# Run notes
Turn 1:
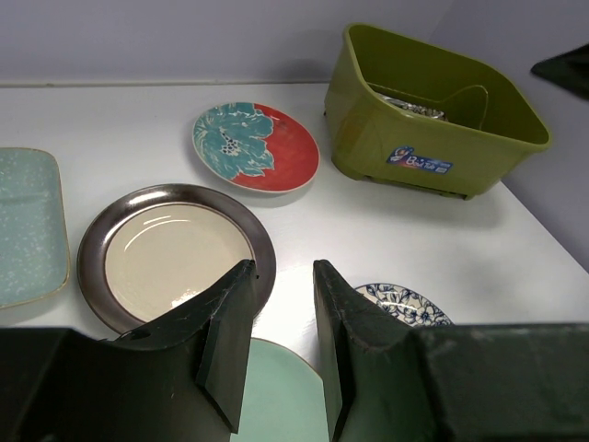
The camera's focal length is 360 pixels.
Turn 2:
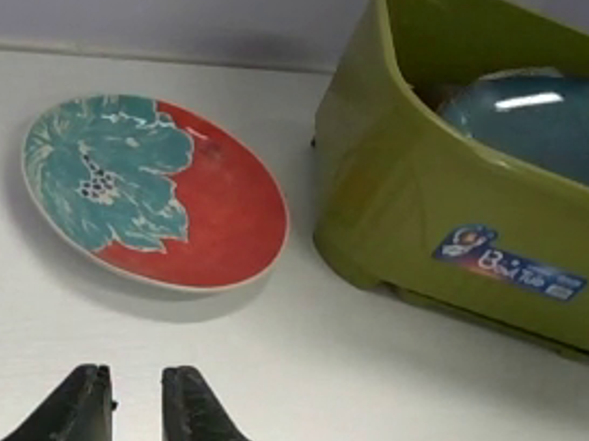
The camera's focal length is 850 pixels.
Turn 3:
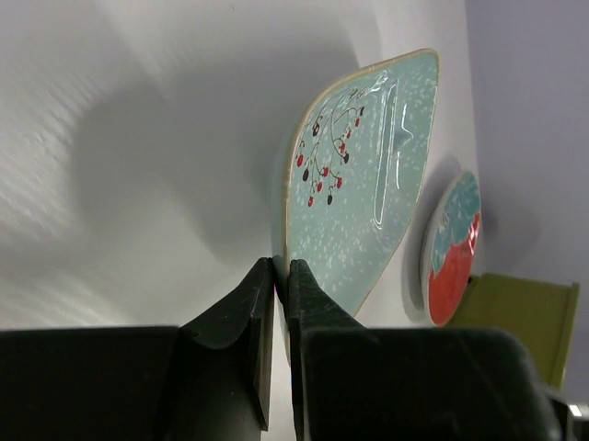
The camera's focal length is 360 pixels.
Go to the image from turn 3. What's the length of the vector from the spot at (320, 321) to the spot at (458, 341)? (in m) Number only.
0.051

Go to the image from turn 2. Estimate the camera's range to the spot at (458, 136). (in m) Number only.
0.574

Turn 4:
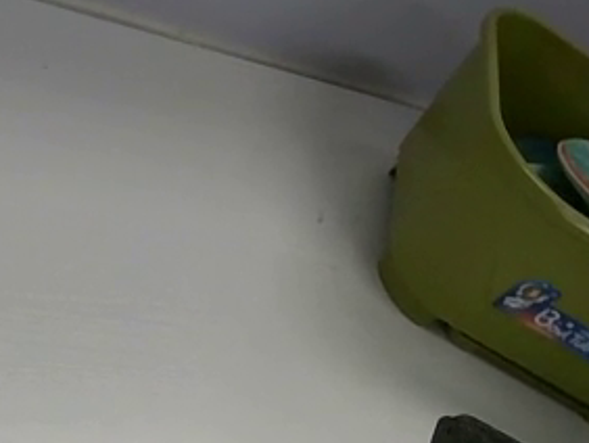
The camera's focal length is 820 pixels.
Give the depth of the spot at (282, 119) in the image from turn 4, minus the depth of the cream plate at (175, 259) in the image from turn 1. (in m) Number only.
0.320

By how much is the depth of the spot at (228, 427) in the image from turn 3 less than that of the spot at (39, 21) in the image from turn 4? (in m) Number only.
0.603

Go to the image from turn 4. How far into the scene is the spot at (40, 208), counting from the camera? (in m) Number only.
0.535

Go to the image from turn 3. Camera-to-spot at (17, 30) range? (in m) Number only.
0.116

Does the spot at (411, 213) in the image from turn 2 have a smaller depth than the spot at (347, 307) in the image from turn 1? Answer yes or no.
No.

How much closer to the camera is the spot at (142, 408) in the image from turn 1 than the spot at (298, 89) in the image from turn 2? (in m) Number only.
0.823

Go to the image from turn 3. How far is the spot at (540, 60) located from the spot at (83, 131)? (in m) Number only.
0.543

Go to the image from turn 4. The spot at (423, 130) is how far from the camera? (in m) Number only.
0.716

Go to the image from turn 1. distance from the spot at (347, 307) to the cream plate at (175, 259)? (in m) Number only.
0.386

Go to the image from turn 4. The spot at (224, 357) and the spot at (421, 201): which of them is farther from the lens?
spot at (421, 201)

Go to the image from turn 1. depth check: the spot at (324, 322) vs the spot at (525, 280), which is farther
spot at (525, 280)

